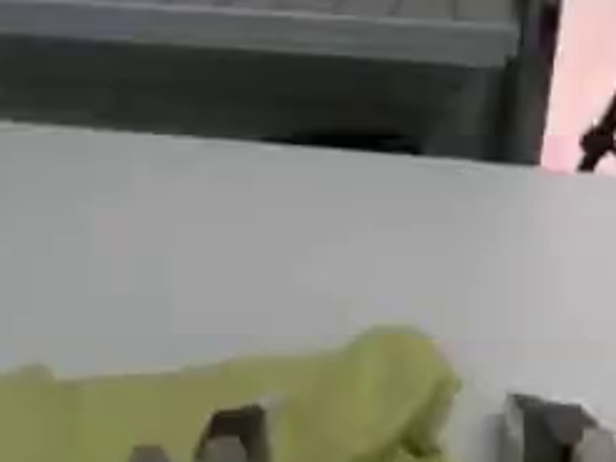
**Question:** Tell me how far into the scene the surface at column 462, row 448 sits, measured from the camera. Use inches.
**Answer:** 8.5 inches

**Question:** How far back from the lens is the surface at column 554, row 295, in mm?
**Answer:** 279 millimetres

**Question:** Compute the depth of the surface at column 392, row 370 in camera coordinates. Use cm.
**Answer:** 23.7 centimetres

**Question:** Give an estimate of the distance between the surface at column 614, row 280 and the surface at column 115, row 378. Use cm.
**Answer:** 17.2 centimetres

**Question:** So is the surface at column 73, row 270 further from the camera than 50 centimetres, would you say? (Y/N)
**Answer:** N

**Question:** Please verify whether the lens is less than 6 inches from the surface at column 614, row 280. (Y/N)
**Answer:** N

